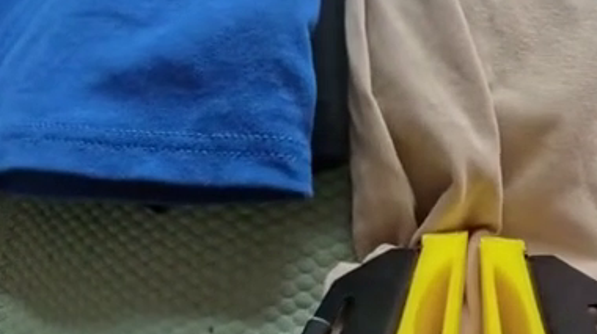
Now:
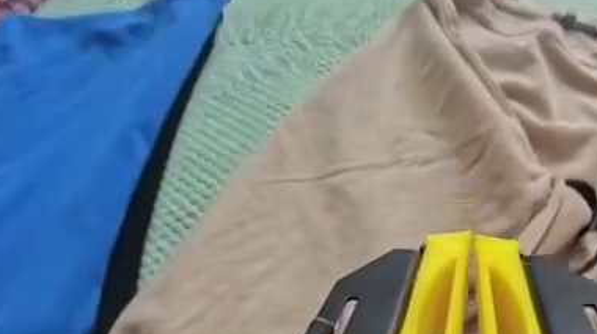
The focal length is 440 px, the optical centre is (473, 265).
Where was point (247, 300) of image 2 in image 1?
[498, 12]
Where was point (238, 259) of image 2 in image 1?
out of view
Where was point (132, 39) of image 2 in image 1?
out of view
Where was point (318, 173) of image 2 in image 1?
out of view
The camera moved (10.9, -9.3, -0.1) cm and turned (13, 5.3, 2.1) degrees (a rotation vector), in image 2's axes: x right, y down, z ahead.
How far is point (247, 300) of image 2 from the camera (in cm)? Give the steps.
Match in image 1: (498, 12)
Lens distortion: too large to triangulate
Estimated depth ≈ 21.4 cm
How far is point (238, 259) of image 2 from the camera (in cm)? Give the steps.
Match in image 1: out of view, so can't triangulate
Estimated depth ≈ 21.9 cm
